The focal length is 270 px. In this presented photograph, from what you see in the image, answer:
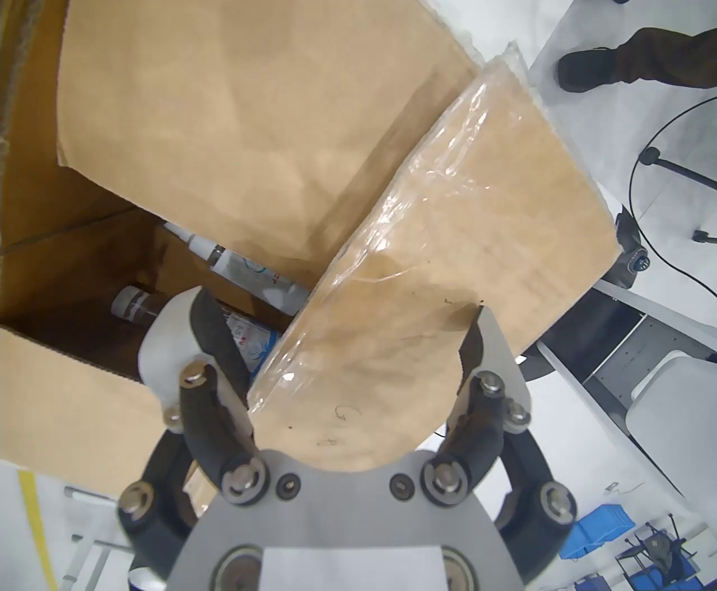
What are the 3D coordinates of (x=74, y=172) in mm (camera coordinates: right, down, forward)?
(-180, -83, 162)

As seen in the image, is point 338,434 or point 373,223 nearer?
point 373,223

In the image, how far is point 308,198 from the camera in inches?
4.54

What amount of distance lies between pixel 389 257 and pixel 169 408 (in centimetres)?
9.2

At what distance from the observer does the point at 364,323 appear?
121 mm

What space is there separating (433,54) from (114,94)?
11.5 cm

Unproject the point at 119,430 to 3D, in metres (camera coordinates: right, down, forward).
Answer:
(-0.124, 0.072, 0.136)

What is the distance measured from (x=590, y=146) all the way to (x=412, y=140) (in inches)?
45.11

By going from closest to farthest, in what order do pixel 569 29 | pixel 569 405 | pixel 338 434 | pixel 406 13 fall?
pixel 406 13, pixel 338 434, pixel 569 29, pixel 569 405

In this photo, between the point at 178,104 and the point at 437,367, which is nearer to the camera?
the point at 178,104

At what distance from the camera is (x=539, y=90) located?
746 mm

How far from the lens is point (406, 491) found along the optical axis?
58mm

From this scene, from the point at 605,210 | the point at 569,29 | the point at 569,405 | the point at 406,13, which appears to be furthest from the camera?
the point at 569,405

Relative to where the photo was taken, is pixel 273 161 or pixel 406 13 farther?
pixel 273 161

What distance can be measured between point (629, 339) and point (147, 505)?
0.874m

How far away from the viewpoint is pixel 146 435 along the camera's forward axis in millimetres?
140

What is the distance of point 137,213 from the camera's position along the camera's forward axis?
0.742ft

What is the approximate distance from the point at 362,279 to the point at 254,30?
92 mm

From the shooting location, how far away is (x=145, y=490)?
65mm

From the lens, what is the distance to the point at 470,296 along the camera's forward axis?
0.391 ft

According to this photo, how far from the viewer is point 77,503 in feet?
4.180

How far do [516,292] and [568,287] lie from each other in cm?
2.6

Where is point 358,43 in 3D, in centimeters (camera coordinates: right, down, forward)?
(0.3, -8.3, 8.3)
